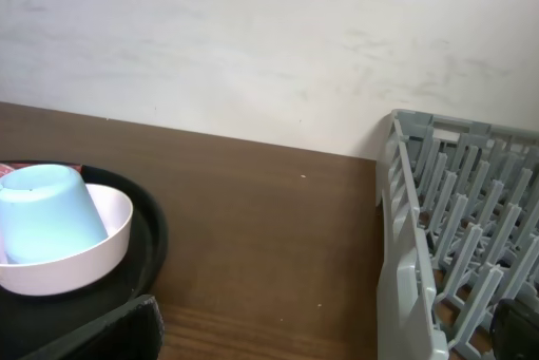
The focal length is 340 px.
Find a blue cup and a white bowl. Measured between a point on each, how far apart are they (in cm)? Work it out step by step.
Blue cup: pixel (52, 227), depth: about 25.9 cm
White bowl: pixel (52, 278), depth: about 26.2 cm
Difference across the image: about 4.0 cm
Depth difference = 26.2 - 25.9 = 0.3 cm
Total distance = sqrt(difference across the image^2 + depth difference^2) = sqrt(4.0^2 + 0.3^2) = 4.0 cm
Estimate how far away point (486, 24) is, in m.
0.503
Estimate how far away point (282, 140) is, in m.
0.621
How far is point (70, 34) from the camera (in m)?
0.566
